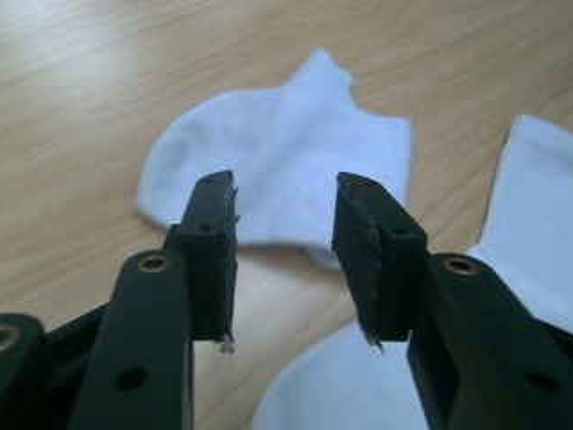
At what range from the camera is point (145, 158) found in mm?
194

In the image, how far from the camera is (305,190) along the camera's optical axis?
177 mm

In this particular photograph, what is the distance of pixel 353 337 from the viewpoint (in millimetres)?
165

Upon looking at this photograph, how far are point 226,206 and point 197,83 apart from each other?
0.158 meters

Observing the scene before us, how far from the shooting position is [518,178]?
0.701 feet

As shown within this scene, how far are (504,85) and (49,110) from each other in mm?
283

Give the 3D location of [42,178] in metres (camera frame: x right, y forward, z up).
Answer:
(-0.119, 0.179, 0.018)

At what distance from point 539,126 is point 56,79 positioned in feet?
0.914

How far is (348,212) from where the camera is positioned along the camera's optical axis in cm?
10.1

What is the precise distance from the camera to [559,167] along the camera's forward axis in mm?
222

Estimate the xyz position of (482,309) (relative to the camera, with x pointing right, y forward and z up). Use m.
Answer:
(0.032, 0.066, -0.015)

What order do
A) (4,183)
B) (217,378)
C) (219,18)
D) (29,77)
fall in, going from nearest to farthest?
(217,378)
(4,183)
(29,77)
(219,18)

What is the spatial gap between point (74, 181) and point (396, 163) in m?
0.157

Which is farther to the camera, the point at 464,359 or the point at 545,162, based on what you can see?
the point at 545,162

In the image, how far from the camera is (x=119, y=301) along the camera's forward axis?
0.208 feet

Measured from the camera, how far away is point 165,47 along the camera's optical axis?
240 millimetres

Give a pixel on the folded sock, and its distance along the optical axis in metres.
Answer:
(283, 162), 0.184 metres

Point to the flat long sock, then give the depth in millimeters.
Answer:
[570, 235], 201 millimeters
